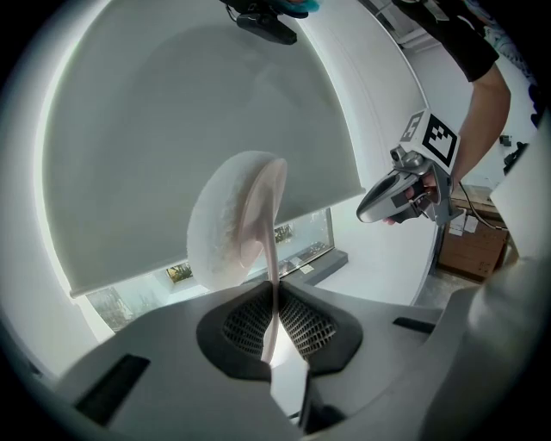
### Locate a grey roller blind and estimate the distance from the camera (cm).
[189, 129], 15.7 centimetres

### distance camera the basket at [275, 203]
I don't see the basket anywhere in the frame.

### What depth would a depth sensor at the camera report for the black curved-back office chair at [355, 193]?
I don't see a black curved-back office chair.

### If you measured straight from pixel [386, 273] to pixel [186, 121] with a ruler, what would you get?
~66.6 centimetres

### How far do you reckon pixel [256, 295] is from pixel [260, 295]?
~0.4 centimetres

